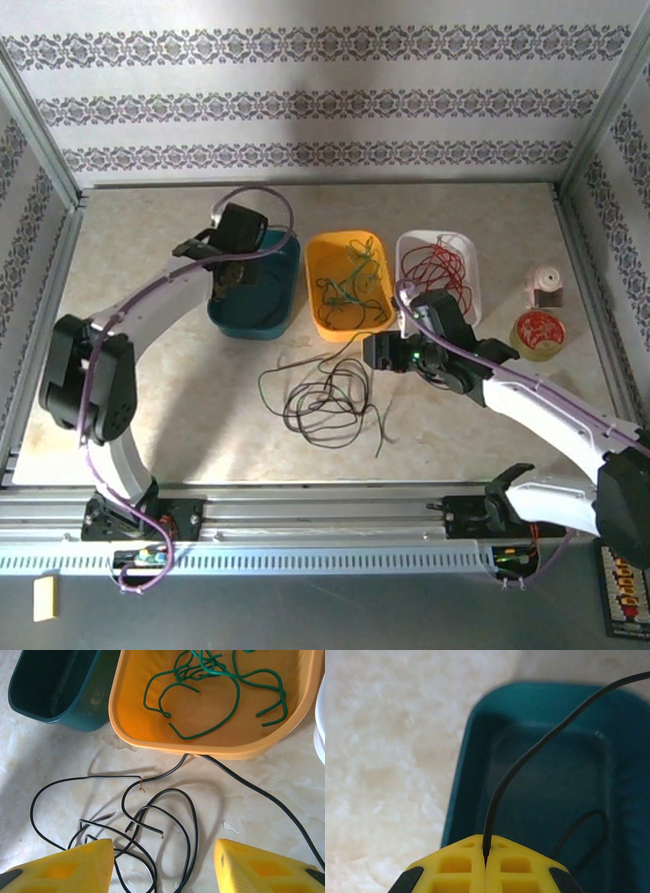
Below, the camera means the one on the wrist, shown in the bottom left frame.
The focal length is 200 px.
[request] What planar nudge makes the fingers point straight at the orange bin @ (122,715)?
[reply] 1.5 in to the left / 1.5 in up
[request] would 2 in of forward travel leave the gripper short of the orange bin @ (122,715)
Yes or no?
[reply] yes
